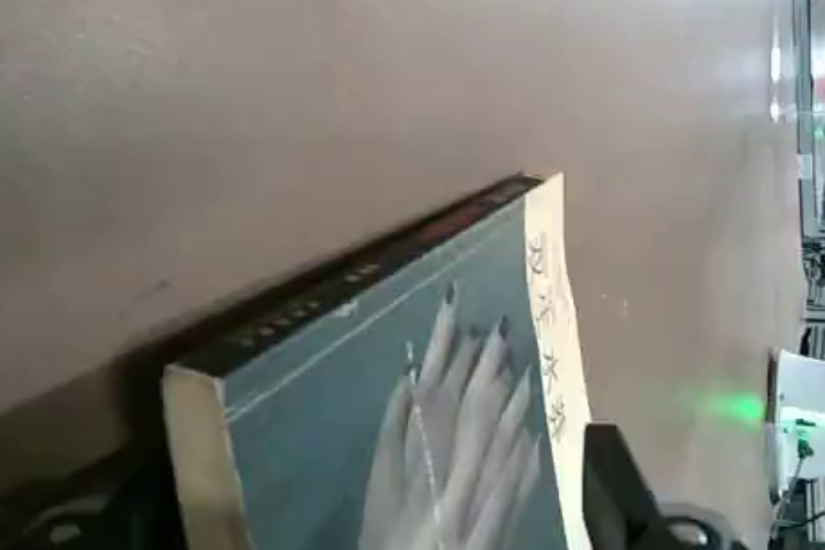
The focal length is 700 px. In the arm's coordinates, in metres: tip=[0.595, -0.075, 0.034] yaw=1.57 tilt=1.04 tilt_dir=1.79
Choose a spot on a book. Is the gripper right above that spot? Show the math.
Book: at (378, 435)
Going straight down, the gripper lands at: (380, 435)
Gap right in the image ≈ -0.001 m
Gap up in the image ≈ 0.000 m
Image right, in the arm's axes = (cos(yaw), sin(yaw)) = (cos(1.57), sin(1.57)) = (0.001, 1.000)
Image up, in the arm's axes = (-sin(yaw), cos(yaw)) = (-1.000, 0.001)
Move = gap right * image right + gap up * image up = -0.001 * (0.001, 1.000) + 0.000 * (-1.000, 0.001) = (0.000, -0.001) m
New position = tip + move = (0.595, -0.075) + (0.000, -0.001) = (0.595, -0.076) m
Length of the move = sqrt(0.000^2 + (-0.001)^2) = 0.001 m
Lined up (within 0.02 m)? 0.001 < 0.02, so yes
